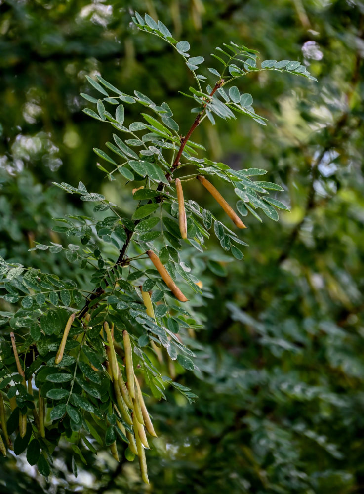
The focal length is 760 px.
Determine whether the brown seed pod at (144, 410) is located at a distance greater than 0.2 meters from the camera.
yes
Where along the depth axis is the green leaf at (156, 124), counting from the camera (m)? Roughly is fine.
I'd say 0.49 meters.
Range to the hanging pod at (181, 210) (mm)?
The depth is 476 millimeters.
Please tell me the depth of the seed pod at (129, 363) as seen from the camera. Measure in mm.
Maybe 488 millimeters.
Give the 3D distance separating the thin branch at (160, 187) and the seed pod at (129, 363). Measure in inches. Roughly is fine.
Looks like 5 inches.
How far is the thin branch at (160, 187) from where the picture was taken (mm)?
Roughly 505 millimeters.
